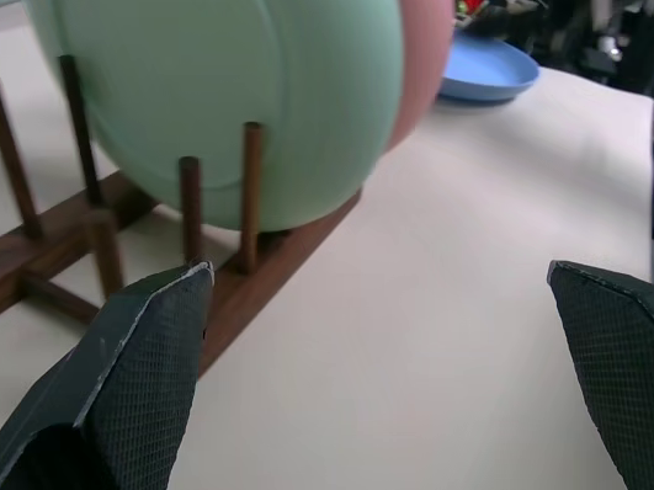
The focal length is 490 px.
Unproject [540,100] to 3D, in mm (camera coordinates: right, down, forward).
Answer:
(243, -166, 547)

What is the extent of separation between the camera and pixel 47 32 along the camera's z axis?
0.226 m

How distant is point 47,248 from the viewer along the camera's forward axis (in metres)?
0.239

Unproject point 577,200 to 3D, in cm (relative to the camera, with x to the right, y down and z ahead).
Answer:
(20.0, -3.6, 38.4)

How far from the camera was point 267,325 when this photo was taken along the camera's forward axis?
24.2 centimetres

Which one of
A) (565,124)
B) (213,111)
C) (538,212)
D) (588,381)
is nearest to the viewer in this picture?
(588,381)

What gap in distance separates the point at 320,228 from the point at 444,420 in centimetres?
12.9

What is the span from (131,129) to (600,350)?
0.726 feet

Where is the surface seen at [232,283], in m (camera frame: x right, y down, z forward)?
(-0.045, 0.018, 0.235)

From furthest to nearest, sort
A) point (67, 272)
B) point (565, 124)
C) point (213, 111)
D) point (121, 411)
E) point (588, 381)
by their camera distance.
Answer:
point (565, 124), point (67, 272), point (213, 111), point (588, 381), point (121, 411)

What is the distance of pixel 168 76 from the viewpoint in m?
0.207

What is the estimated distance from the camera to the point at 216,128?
0.211 metres

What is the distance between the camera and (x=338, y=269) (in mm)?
280

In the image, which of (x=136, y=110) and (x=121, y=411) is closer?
(x=121, y=411)

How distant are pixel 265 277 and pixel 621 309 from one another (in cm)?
18.5

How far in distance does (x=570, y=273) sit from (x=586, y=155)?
1.382 ft

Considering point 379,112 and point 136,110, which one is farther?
point 136,110

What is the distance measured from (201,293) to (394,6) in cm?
13.3

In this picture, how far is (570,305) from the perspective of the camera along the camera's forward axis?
94 mm

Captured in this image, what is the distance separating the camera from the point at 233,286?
23.4cm

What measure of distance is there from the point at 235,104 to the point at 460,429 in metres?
0.167

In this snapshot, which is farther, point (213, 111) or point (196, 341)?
point (213, 111)

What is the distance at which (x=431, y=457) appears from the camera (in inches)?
7.80
